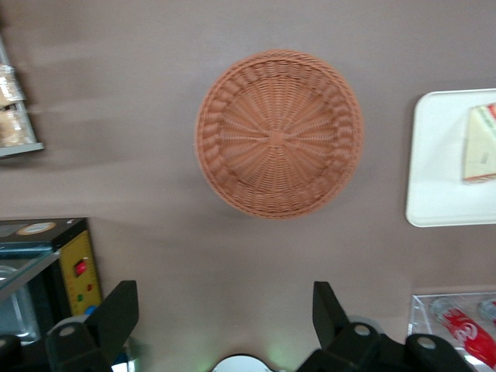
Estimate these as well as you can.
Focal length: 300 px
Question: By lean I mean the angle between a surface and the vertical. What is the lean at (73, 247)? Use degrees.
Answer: About 2 degrees

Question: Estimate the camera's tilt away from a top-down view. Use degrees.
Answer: About 14 degrees

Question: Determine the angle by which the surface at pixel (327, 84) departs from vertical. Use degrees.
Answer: About 30 degrees

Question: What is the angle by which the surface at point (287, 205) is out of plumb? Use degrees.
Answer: About 42 degrees

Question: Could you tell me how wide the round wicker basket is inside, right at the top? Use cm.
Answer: About 27.6 cm

